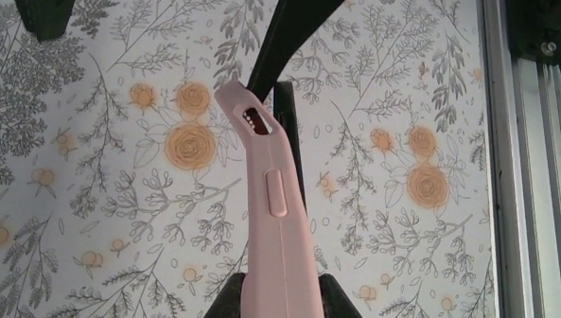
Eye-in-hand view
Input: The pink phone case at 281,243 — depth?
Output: 8.0 cm.
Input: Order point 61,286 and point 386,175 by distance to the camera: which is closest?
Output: Point 61,286.
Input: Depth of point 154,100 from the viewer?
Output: 32.4 cm.
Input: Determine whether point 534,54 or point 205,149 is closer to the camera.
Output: Point 205,149.
